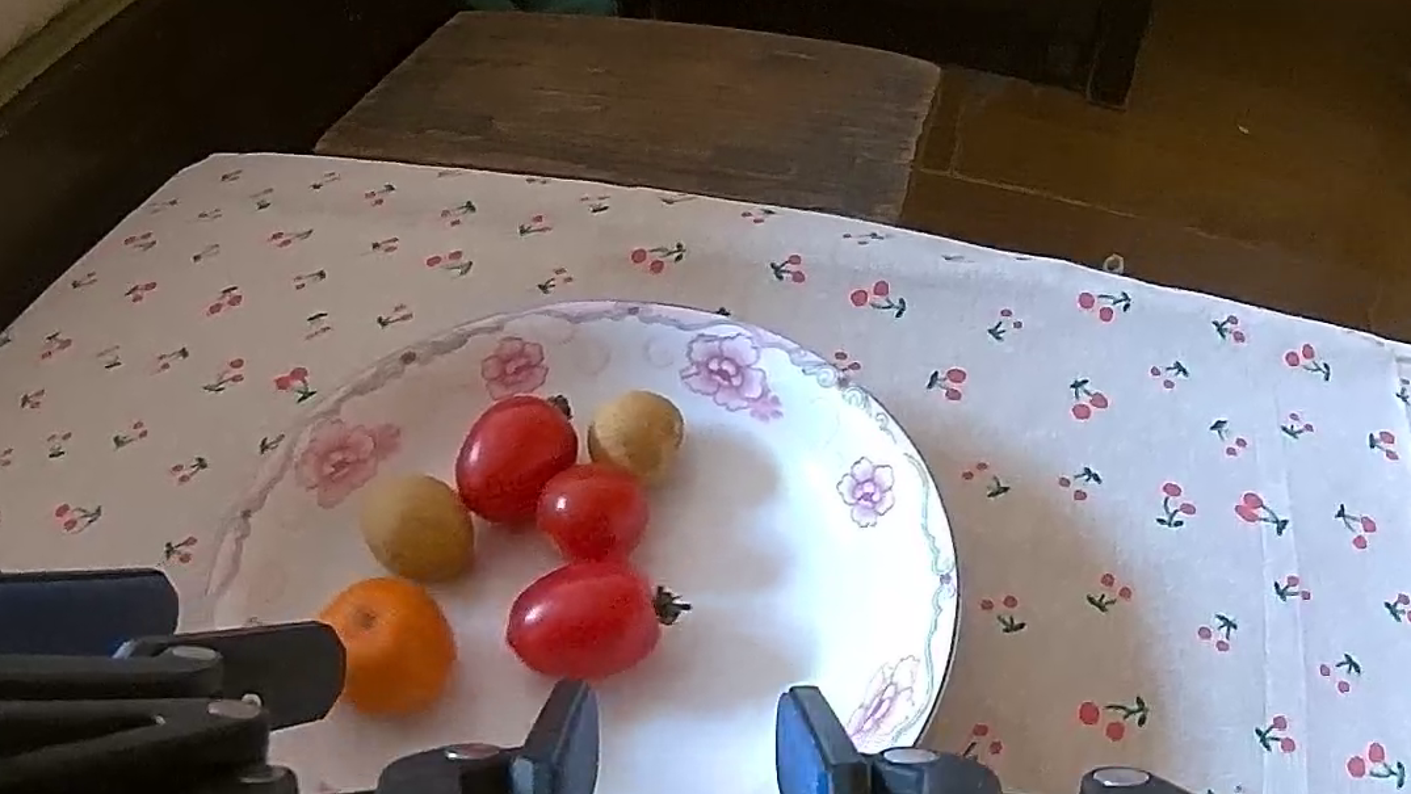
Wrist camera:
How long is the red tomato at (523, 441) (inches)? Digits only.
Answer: 1.4
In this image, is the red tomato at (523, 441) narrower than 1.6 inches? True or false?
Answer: True.
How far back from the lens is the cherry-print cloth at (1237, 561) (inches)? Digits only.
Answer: 10.0
